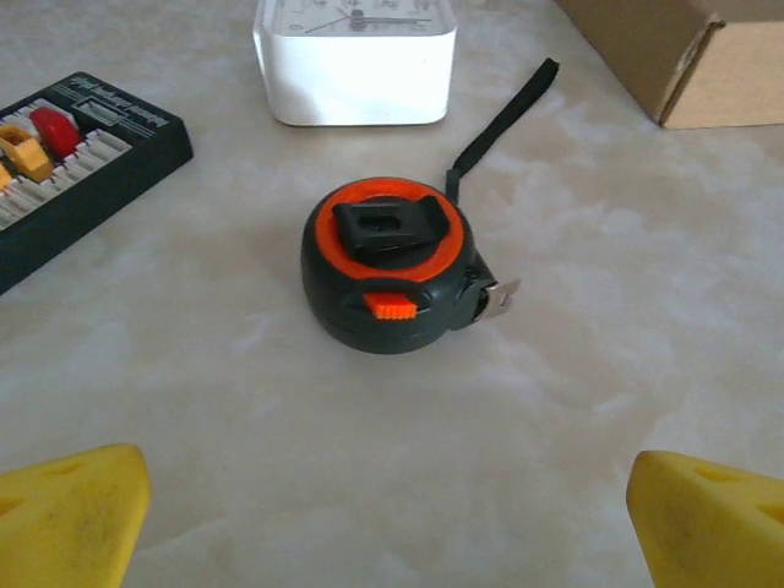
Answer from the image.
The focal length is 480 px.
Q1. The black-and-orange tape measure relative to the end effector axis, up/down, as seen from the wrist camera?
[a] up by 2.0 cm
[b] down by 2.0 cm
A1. a

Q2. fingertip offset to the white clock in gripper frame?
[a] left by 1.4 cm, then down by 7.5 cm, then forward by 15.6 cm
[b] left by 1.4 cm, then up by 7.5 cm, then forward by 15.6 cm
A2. b

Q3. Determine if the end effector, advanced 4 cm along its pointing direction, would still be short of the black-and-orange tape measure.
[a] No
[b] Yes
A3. b

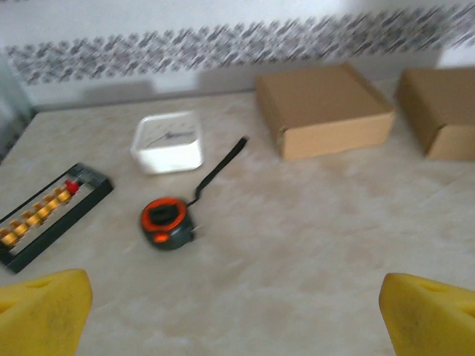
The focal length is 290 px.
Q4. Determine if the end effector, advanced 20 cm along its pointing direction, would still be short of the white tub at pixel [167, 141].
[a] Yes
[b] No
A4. a

